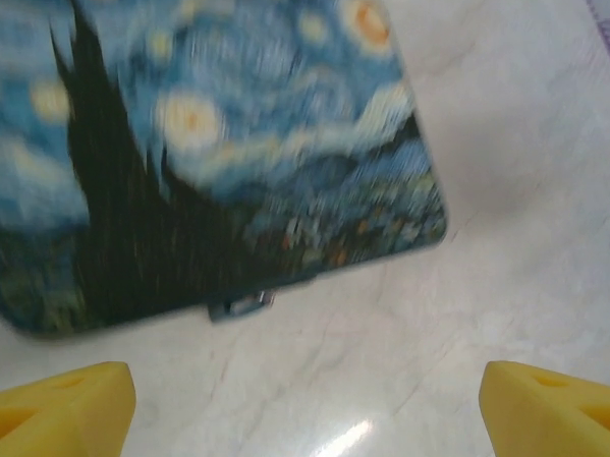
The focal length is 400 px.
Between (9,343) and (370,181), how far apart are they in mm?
159

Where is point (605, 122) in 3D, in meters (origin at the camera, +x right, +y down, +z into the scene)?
(0.370, -0.130, 0.489)

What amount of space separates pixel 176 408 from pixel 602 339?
15.07 inches

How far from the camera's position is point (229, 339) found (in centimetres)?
19.9

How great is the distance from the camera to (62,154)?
0.372ft

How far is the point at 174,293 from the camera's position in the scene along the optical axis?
120 mm

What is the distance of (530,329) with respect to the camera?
0.317 metres

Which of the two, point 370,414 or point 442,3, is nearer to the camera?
point 370,414

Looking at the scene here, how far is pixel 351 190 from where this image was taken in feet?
0.534

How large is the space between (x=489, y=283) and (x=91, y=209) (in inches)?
11.18

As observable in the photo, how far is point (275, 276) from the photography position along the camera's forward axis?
0.137 metres

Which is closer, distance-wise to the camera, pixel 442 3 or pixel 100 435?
pixel 100 435

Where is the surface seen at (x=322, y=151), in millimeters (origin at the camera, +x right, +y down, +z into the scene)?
(7, -31, 160)

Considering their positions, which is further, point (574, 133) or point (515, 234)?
point (574, 133)

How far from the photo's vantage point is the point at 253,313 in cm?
20.9

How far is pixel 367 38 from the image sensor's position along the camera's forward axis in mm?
190

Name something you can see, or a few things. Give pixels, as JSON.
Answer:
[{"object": "padlock", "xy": [238, 305]}]

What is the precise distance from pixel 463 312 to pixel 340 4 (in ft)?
0.707
